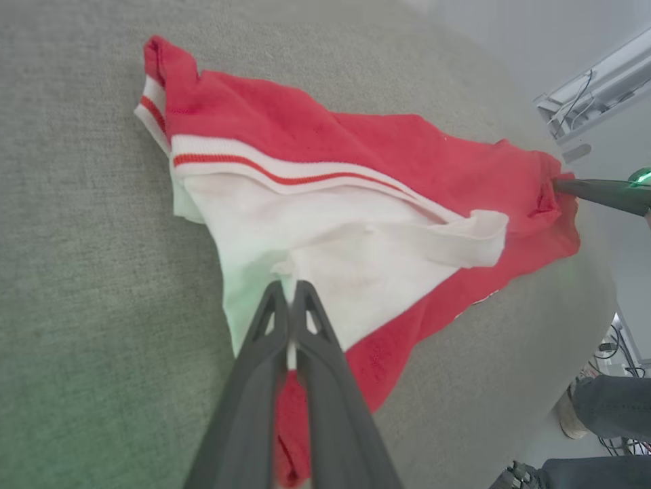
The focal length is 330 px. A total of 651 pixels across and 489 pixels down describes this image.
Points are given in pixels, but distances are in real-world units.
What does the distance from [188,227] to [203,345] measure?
1.98 inches

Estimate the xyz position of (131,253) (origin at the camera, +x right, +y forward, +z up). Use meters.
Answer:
(-0.077, 0.125, -0.004)

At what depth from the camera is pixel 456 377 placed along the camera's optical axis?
221mm

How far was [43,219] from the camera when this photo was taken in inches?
4.38

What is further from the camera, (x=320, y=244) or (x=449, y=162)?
(x=449, y=162)

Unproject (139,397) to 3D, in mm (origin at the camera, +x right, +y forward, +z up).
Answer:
(-66, 114, -55)

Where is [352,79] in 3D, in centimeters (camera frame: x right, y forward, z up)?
(2.1, 25.1, 12.6)

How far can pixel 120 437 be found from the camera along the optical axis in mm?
107

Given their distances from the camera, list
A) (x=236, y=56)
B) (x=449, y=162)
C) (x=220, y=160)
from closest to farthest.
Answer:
1. (x=220, y=160)
2. (x=236, y=56)
3. (x=449, y=162)

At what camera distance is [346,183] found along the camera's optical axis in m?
0.18

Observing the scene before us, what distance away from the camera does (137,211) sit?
131mm

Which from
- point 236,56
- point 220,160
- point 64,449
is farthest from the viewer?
point 236,56

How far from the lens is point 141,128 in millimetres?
143

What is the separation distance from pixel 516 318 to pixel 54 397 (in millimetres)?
305

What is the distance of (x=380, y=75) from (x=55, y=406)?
0.963 ft

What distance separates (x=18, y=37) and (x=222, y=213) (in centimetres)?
12.1

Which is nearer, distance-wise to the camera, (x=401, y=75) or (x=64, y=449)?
(x=64, y=449)

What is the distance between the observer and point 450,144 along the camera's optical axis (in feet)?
0.93

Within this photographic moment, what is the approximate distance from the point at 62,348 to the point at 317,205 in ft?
0.39

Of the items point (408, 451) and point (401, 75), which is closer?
point (408, 451)

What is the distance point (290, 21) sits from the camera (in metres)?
0.23

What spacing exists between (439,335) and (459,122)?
21.2cm

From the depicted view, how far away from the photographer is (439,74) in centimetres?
34.3
